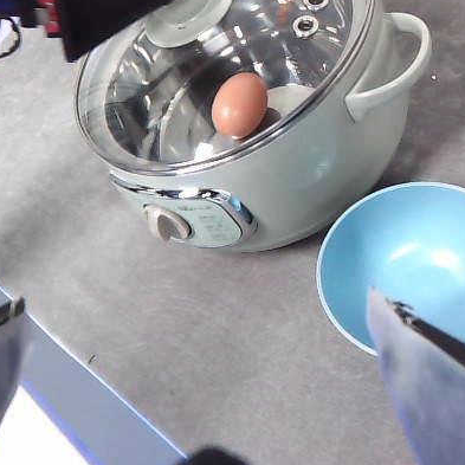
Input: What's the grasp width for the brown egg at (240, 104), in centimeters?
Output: about 4.3 cm
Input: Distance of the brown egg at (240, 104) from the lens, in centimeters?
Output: about 42.3 cm
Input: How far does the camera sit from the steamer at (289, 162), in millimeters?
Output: about 338 mm
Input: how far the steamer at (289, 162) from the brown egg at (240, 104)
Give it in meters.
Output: about 0.103 m
